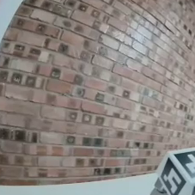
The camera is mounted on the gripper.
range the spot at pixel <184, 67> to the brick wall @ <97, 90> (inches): 29.8
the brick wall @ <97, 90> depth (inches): 28.7
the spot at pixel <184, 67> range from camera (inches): 37.0
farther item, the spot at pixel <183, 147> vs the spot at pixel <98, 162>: spot at pixel <183, 147>
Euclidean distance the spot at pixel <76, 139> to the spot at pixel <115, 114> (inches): 9.8
